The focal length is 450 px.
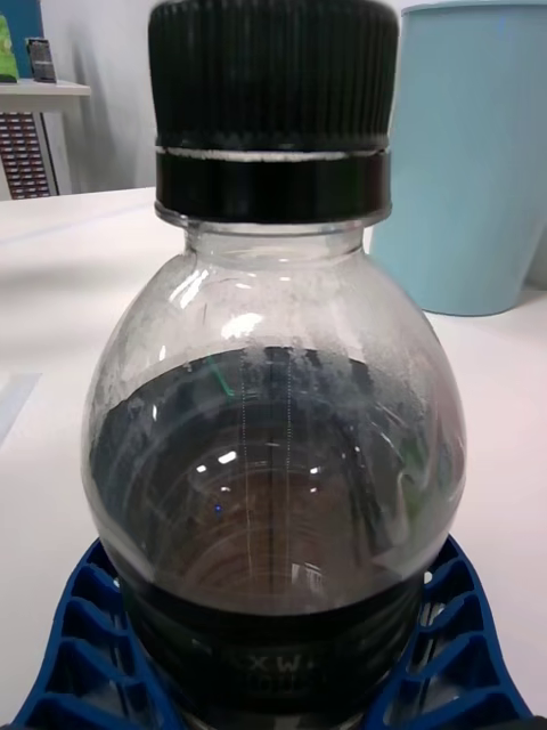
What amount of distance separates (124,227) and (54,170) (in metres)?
2.29

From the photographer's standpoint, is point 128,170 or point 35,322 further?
point 128,170

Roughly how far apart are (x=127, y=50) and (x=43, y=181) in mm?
1468

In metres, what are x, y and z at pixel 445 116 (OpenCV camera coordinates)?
(0.131, -0.187, 0.329)

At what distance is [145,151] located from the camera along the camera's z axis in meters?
1.34

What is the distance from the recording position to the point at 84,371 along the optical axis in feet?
1.00

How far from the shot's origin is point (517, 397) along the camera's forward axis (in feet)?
0.99

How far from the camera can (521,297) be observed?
443mm

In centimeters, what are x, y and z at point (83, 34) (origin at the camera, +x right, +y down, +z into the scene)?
(-62.2, -112.1, 148.8)

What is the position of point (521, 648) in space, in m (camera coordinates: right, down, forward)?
(0.095, 0.106, 0.167)

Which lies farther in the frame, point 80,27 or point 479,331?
point 80,27

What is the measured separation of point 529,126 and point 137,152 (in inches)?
52.69

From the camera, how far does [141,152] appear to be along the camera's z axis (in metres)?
1.37

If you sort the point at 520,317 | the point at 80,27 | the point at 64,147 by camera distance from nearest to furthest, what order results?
the point at 520,317 → the point at 80,27 → the point at 64,147

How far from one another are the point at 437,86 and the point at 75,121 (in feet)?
6.49

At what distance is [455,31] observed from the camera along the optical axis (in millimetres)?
300

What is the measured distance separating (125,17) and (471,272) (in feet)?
4.29

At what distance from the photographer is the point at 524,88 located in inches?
11.88

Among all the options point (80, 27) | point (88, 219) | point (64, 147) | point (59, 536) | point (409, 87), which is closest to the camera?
point (59, 536)

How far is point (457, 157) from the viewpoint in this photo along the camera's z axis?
33.7 cm

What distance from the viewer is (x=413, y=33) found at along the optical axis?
32.8cm

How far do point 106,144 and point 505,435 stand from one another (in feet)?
5.82
